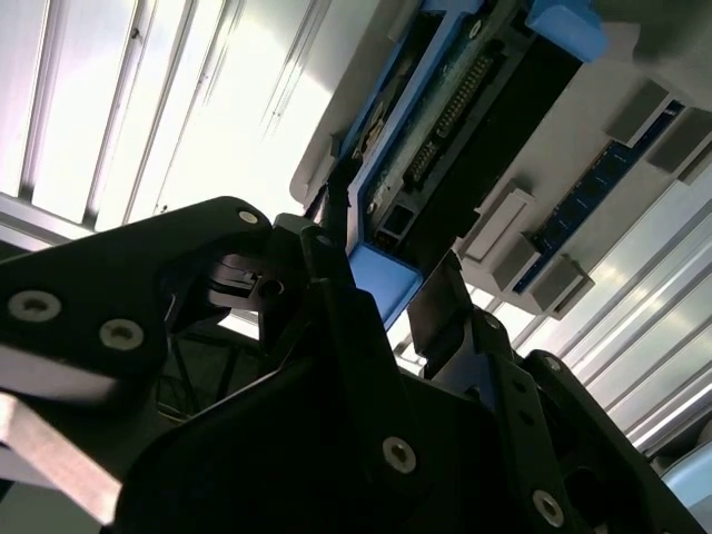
viewer distance to the point at (338, 137) = 25.9 cm.
camera-to-point at (581, 58) distance = 9.6 cm.
line length the point at (126, 191) to the point at (622, 137) = 30.0 cm.
